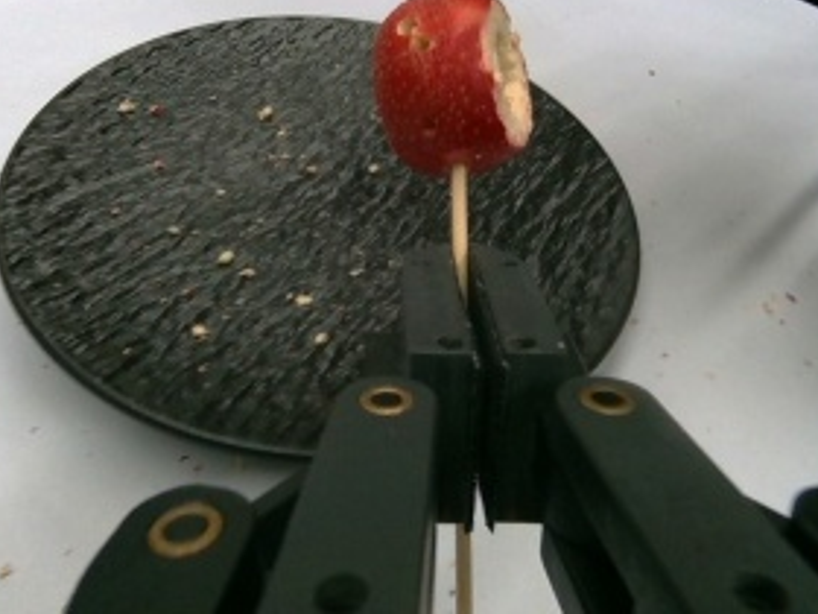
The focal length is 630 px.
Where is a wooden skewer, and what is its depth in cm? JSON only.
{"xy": [460, 168], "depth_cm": 9.7}
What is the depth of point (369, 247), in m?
0.213
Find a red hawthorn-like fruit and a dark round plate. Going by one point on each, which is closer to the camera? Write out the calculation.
Red hawthorn-like fruit: pixel (451, 95), depth: about 8.9 cm
Dark round plate: pixel (214, 211), depth: about 21.3 cm
Compare the depths: 8.9 < 21.3
Closer to the camera: red hawthorn-like fruit
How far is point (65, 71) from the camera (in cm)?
27.0
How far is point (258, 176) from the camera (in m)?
0.229
